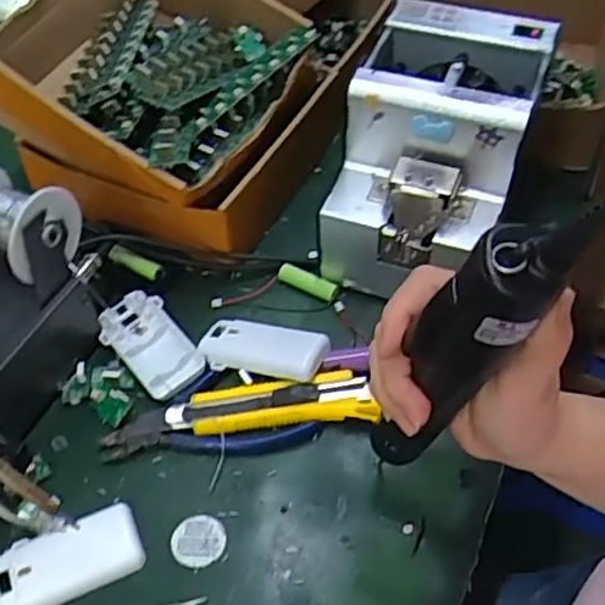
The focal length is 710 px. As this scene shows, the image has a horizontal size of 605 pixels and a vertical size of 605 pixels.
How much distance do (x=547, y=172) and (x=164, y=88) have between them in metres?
0.341

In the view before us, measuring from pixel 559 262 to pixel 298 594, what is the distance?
0.262 meters

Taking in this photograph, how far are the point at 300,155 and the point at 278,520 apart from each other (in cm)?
33.2

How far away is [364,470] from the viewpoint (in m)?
0.469

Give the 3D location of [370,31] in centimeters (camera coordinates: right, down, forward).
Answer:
(6.6, -26.6, 72.0)

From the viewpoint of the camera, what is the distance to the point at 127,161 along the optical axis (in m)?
0.532

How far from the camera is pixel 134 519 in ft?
1.462

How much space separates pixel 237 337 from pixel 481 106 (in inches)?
9.05

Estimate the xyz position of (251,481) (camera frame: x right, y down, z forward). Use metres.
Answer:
(-0.034, 0.119, 0.468)

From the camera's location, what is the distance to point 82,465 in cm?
47.8

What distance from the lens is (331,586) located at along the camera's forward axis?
421mm

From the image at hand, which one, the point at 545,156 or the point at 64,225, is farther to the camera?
the point at 545,156

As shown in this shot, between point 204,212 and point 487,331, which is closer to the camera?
point 487,331

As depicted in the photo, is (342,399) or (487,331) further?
(342,399)

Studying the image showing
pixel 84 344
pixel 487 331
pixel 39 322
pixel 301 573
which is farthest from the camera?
pixel 84 344

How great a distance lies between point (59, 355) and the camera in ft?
1.732

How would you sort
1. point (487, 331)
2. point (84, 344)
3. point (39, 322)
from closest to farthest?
point (487, 331) < point (39, 322) < point (84, 344)

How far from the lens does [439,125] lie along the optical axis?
491 millimetres

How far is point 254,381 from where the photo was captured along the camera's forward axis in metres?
0.499

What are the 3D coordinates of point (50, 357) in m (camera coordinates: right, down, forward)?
(-0.188, 0.041, 0.526)

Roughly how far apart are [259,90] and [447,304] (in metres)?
0.353

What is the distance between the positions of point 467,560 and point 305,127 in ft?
1.229

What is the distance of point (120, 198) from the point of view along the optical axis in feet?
1.873
